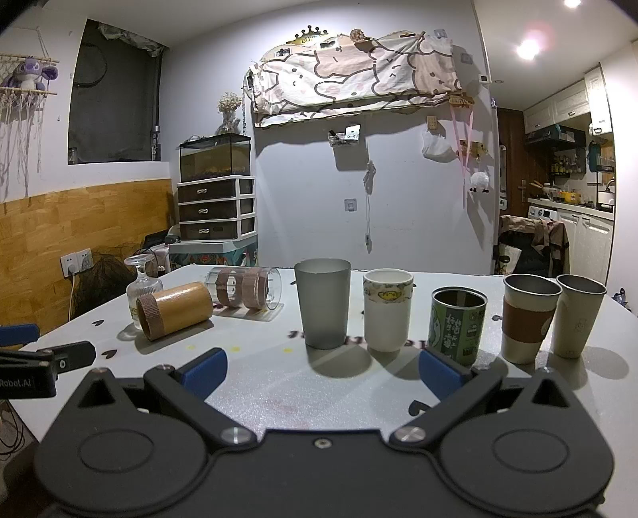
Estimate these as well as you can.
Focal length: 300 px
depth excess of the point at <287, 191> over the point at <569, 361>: 41.0 inches.
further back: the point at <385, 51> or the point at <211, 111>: The point at <211, 111>.
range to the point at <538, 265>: 45.7 inches.
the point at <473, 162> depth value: 42.6 inches.
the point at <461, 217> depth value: 46.2 inches.
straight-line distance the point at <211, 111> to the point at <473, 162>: 51.3 inches.
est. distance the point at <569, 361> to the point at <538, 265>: 44.0 inches.
